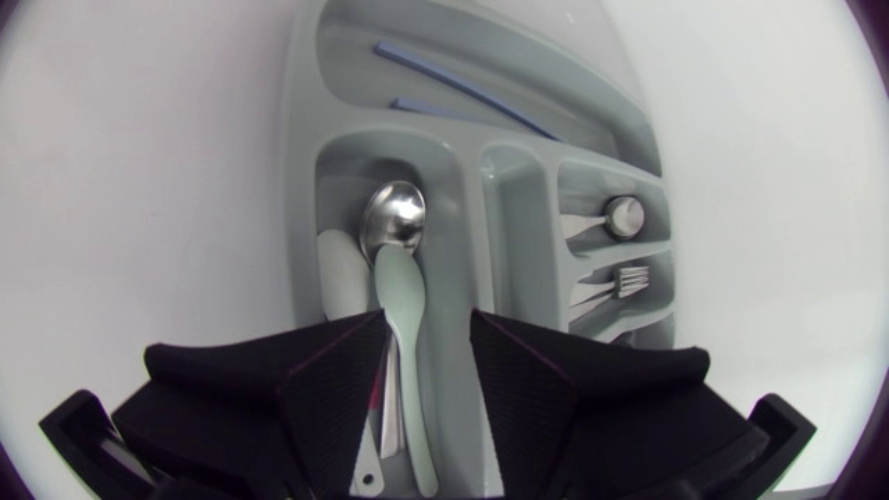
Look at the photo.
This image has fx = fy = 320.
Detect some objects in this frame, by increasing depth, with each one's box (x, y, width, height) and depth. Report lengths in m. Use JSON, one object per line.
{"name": "gray cutlery tray", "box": [282, 0, 392, 497], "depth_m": 0.104}
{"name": "white handled utensil", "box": [317, 229, 68, 268], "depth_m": 0.124}
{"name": "large metal spoon", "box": [360, 181, 65, 277], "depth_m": 0.130}
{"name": "small metal spoon", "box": [360, 181, 65, 86], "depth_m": 0.130}
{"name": "white handled utensil", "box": [375, 244, 64, 253], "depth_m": 0.131}
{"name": "blue chopstick", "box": [390, 97, 84, 24], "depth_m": 0.154}
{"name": "large metal spoon", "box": [560, 196, 85, 44], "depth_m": 0.268}
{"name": "silver fork", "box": [568, 267, 81, 55], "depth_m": 0.273}

